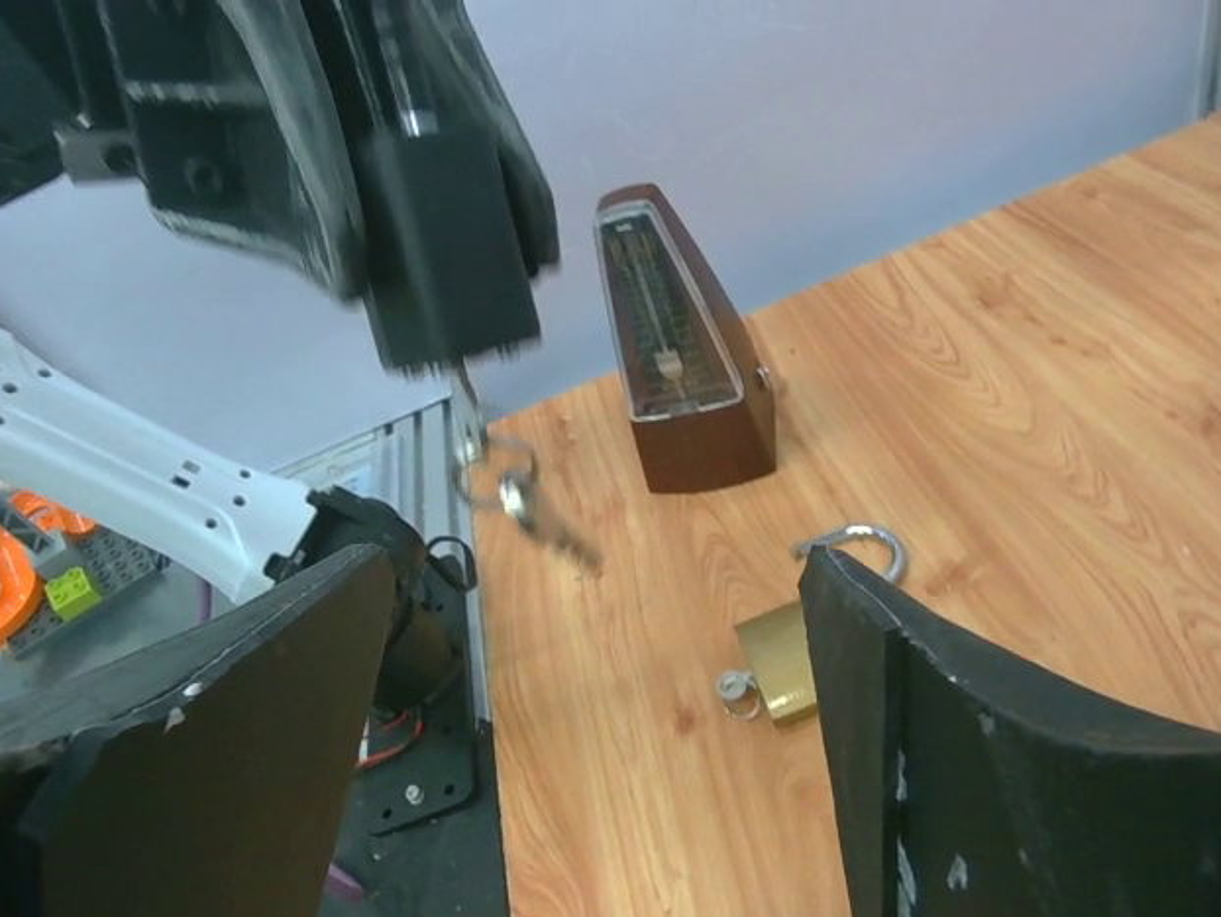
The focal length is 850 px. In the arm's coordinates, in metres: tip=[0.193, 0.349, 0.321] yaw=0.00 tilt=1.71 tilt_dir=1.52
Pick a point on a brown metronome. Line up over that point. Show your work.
Brown metronome: pixel (693, 374)
Where the gripper would land: (586, 568)
Gap right in the picture ≈ -0.017 m, ignoring height (the point only appears right of the landing spot because of the viewpoint)
Gap up in the picture ≈ 0.347 m
Picture right, in the arm's axes = (cos(yaw), sin(yaw)) = (cos(0.00), sin(0.00)) = (1.000, 0.000)
Picture up, in the arm's axes = (-sin(yaw), cos(yaw)) = (0.000, 1.000)
Move = gap right × picture right + gap up × picture up = -0.017 × (1.000, 0.000) + 0.347 × (0.000, 1.000) = (-0.017, 0.347) m
Goal = tip + move = (0.193, 0.349) + (-0.017, 0.347) = (0.176, 0.696) m
Distance to move = √((-0.017)² + 0.347²) = 0.347 m
Lined up before moving (within 0.02 m)? 0.347 ≥ 0.02, so no
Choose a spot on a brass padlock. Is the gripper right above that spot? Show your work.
Brass padlock: pixel (776, 633)
Where the gripper would land: (586, 568)
Gap right in the picture ≈ -0.001 m
Gap up in the picture ≈ 0.193 m, ignoring height (the point only appears below the landing spot because of the viewpoint)
Picture right, in the arm's axes = (cos(yaw), sin(yaw)) = (cos(0.00), sin(0.00)) = (1.000, 0.000)
Picture up, in the arm's axes = (-sin(yaw), cos(yaw)) = (0.000, 1.000)
Move = gap right × picture right + gap up × picture up = -0.001 × (1.000, 0.000) + 0.193 × (0.000, 1.000) = (-0.001, 0.193) m
Goal = tip + move = (0.193, 0.349) + (-0.001, 0.193) = (0.192, 0.542) m
Distance to move = √((-0.001)² + 0.193²) = 0.193 m
Lined up (within 0.02 m)? 0.193 ≥ 0.02, so no
